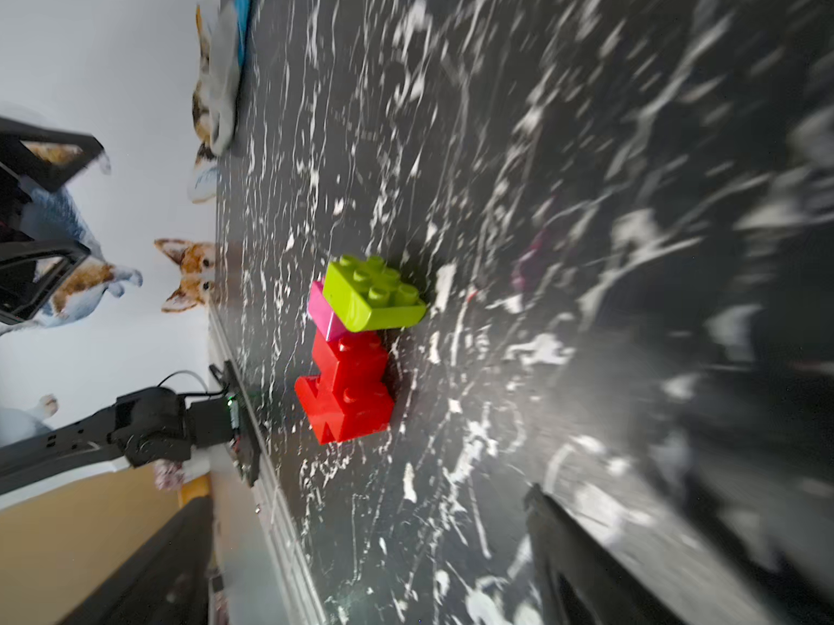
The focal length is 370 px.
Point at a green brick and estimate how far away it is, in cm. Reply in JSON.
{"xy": [370, 298], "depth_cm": 16.2}
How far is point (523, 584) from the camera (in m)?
0.134
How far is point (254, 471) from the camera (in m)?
0.467
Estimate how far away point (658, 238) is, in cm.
9.5
